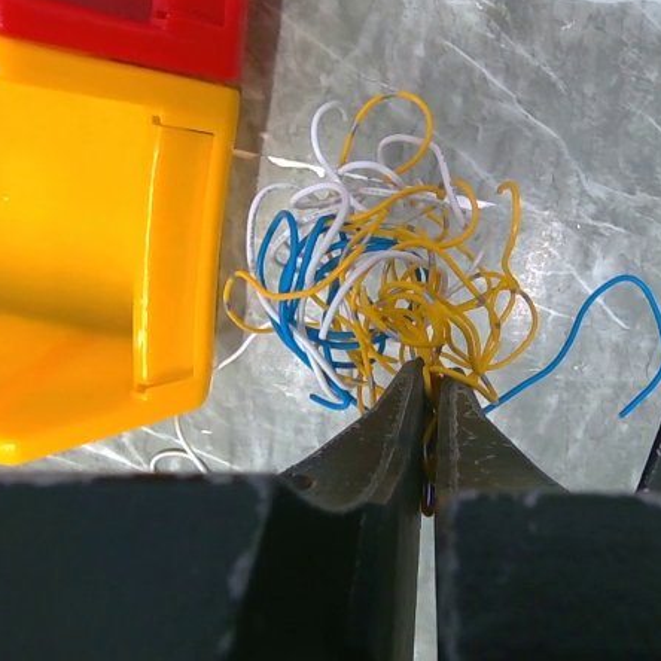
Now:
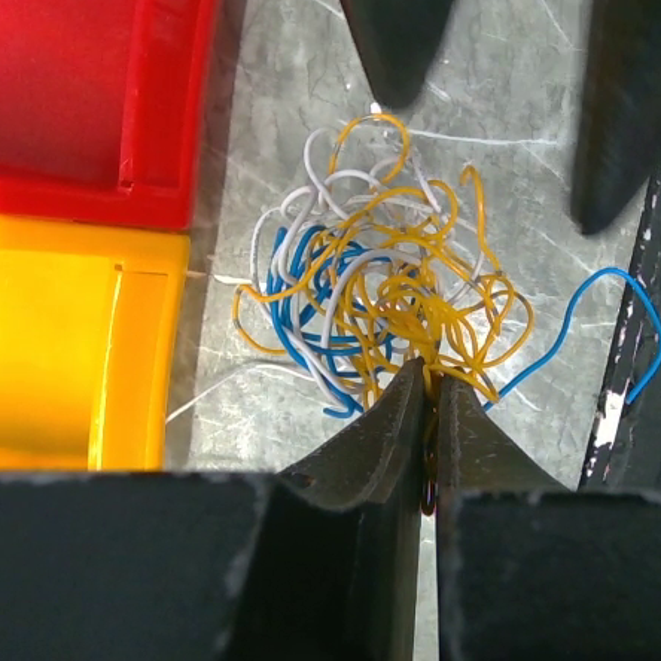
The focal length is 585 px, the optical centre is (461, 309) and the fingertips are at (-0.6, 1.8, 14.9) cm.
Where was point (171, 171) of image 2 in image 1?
[215, 3]
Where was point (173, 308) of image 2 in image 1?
[221, 178]
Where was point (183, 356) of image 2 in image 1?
[235, 248]
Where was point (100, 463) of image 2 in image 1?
[145, 356]
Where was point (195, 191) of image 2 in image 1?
[244, 37]
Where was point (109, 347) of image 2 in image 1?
[149, 219]
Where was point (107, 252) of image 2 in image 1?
[143, 99]
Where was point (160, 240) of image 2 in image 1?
[203, 91]
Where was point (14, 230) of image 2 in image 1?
[31, 60]
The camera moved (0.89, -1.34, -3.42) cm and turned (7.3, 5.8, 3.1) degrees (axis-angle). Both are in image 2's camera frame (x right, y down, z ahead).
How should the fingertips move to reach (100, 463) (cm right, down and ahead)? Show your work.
In image 1: (145, 356)
Lens distortion: small
Without the rotation = (145, 356) rotated by (-7.3, -5.8, -3.1) degrees = (61, 458)
Parallax in x = 61 − 100 = -39 px
Pixels from centre = 61 − 461 = -400 px
Depth = (focal length × move right − pixels from centre × move ahead) ÷ parallax = (585 × 0.89 − (-400) × (-3.42)) ÷ (-39) = (520.65 − 1368) ÷ (-39) = -847.35 ÷ (-39) = 21.7 cm
Right of the camera ≈ -13.5 cm
Down from the camera ≈ 5.8 cm
Offset = (right, down, depth) − fingertips = (-13.5, 5.8, 21.7) − (-0.6, 1.8, 14.9) = (-12.9, 4.0, 6.8) cm
Between the fingers? no
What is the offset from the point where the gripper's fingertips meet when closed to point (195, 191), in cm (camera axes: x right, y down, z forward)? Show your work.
In image 1: (244, 37)
Lens distortion: small
Without the rotation = (244, 37) rotated by (-7.3, -5.8, -3.1) degrees = (174, 127)
Parallax in y = 127 − 191 = -64 px
Pixels from centre = 127 − 309 = -182 px
Depth = (focal length × move down − pixels from centre × move ahead) ÷ parallax = (585 × (-1.34) − (-182) × (-3.42)) ÷ (-64) = (-783.9 − 622.44) ÷ (-64) = -1406.34 ÷ (-64) = 22.0 cm
Right of the camera = (x − centre x) × depth ÷ focal length = (195 − 461) × 22.0 ÷ 585 = -10.0 cm
Down from the camera = (y − centre y) × depth ÷ focal length = (191 − 309) × 22.0 ÷ 585 = -4.4 cm
Offset = (right, down, depth) − fingertips = (-10.0, -4.4, 22.0) − (-0.6, 1.8, 14.9) = (-9.4, -6.2, 7.1) cm
Between the fingers? no
